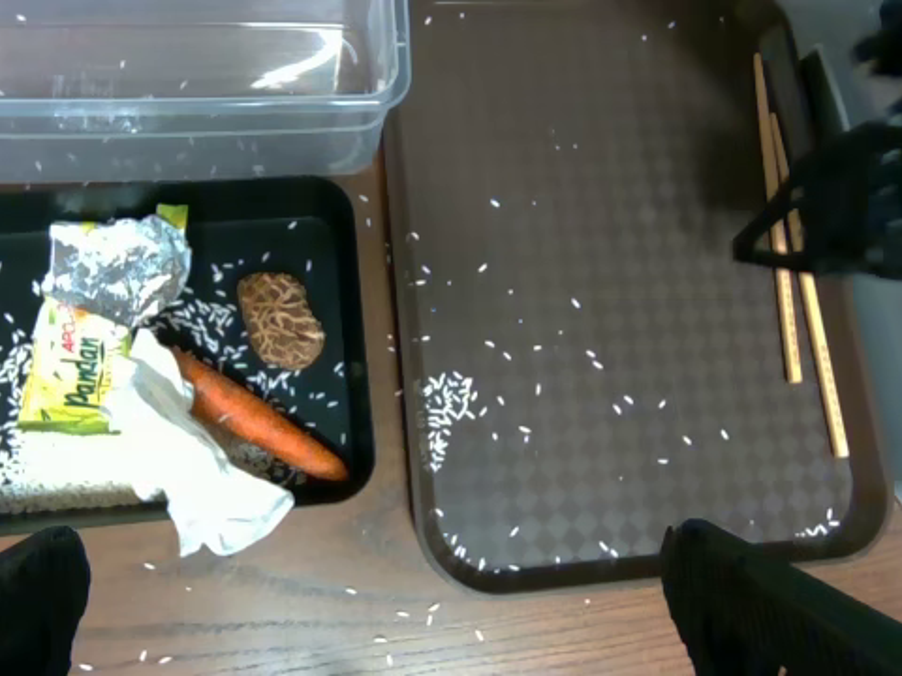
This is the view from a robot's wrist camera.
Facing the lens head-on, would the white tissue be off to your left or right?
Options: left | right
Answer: right
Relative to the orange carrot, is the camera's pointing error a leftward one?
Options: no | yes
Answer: no
